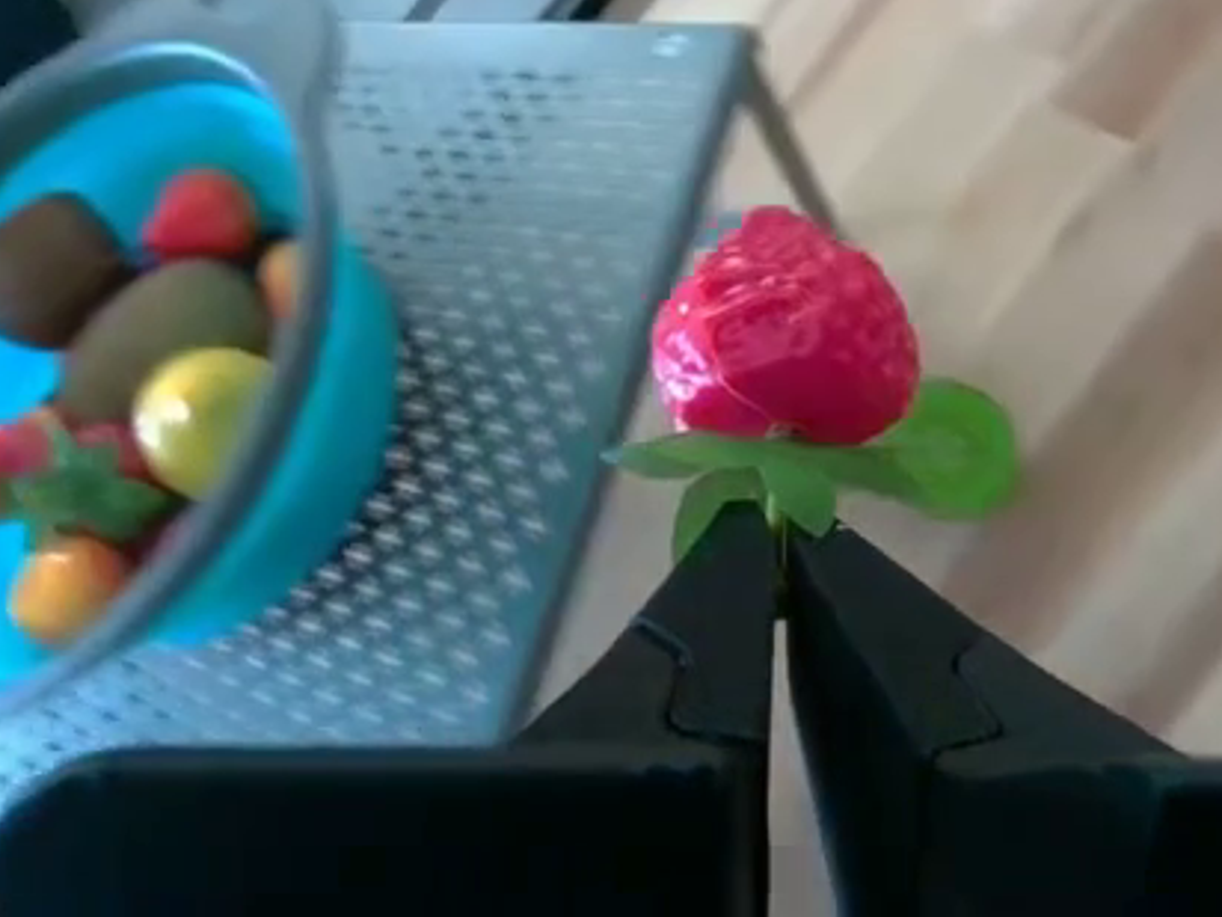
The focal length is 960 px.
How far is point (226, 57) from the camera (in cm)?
26.2
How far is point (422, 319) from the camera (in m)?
0.303
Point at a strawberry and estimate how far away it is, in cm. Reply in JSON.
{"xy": [200, 224], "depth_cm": 29.9}
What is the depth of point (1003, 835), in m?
0.047
